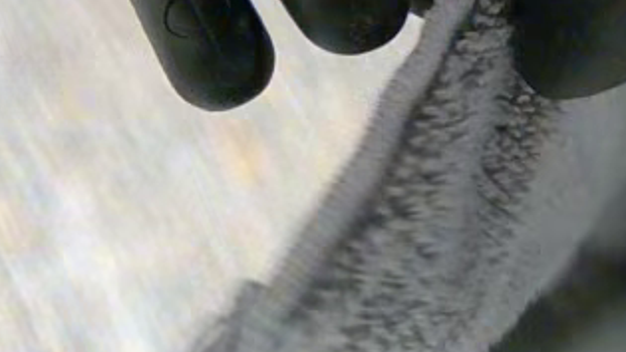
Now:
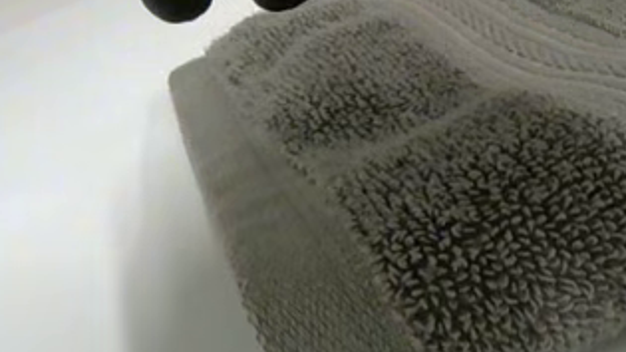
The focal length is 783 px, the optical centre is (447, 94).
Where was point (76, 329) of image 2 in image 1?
out of view
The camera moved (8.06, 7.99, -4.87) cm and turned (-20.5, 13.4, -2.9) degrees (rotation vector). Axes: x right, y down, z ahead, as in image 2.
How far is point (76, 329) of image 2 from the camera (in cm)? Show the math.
Same point in image 1: out of view, so can't triangulate
Depth ≈ 25.9 cm
